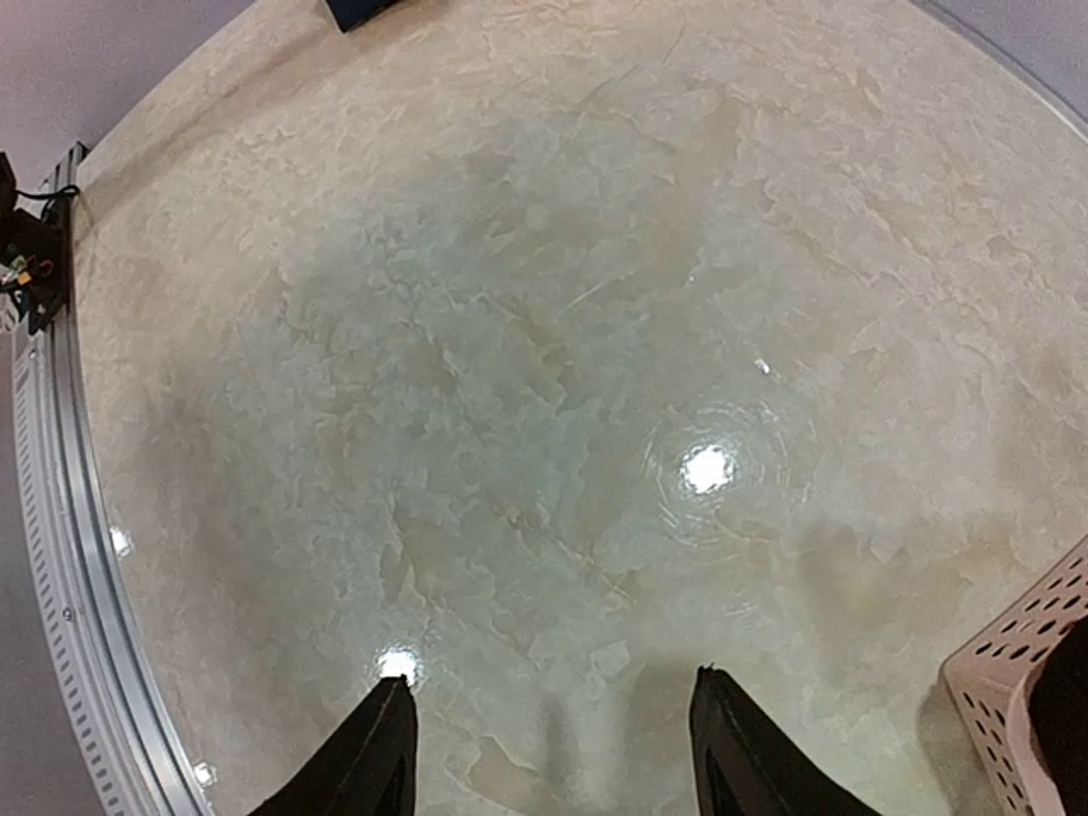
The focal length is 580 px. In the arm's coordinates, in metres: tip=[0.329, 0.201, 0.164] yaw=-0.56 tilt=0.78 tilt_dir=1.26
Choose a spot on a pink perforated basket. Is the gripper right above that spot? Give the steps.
Pink perforated basket: at (991, 675)
Spot straight below the gripper: (636, 635)
Error right in the picture ≈ 0.135 m
Error up in the picture ≈ -0.027 m
Picture right, in the arm's axes = (cos(yaw), sin(yaw)) = (cos(-0.56), sin(-0.56)) = (0.847, -0.531)
Picture up, in the arm's axes = (-sin(yaw), cos(yaw)) = (0.531, 0.847)
Move = error right × picture right + error up × picture up = 0.135 × (0.847, -0.531) + (-0.027) × (0.531, 0.847) = (0.100, -0.095) m
New position = tip + move = (0.329, 0.201) + (0.100, -0.095) = (0.429, 0.106) m
Distance to move = √(0.100² + (-0.095)²) = 0.138 m
Lined up (within 0.02 m)? 0.138 ≥ 0.02, so no
